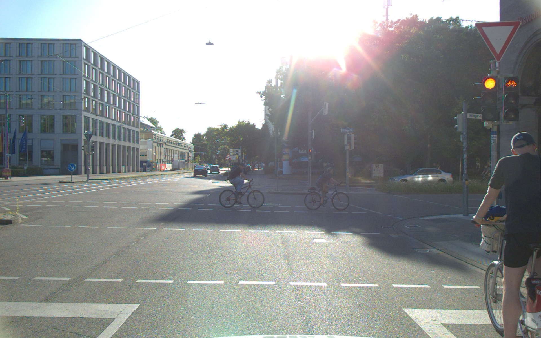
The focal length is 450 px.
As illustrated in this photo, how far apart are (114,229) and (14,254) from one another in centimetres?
328

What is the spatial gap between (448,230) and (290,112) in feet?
127

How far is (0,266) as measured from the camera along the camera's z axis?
6935 mm

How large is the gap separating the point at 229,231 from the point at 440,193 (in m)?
16.1

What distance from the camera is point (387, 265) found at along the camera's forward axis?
7.53 metres

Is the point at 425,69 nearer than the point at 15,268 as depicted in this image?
No

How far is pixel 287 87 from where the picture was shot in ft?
165

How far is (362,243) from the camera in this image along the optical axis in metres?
9.73

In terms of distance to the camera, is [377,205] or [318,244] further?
[377,205]

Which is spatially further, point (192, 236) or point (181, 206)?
point (181, 206)

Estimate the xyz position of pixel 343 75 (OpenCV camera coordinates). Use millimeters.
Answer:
(6739, -8489, 44841)

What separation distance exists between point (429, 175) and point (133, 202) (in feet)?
73.1

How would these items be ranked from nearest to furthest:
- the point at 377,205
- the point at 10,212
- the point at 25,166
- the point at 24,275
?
1. the point at 24,275
2. the point at 10,212
3. the point at 377,205
4. the point at 25,166

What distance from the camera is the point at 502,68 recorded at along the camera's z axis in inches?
570

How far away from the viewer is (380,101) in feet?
151

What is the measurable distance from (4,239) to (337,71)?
133 ft

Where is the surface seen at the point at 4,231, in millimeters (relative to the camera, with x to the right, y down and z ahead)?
(-6096, 1390, 10250)

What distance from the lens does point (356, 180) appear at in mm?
46094

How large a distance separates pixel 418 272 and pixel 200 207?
11.2 m

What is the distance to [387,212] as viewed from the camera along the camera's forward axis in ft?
53.2

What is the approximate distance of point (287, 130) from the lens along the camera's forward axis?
49676 millimetres

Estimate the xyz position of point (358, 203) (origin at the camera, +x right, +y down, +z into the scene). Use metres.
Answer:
(3.58, 1.52, 19.42)

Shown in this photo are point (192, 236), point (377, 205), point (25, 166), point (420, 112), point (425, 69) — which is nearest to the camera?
point (192, 236)
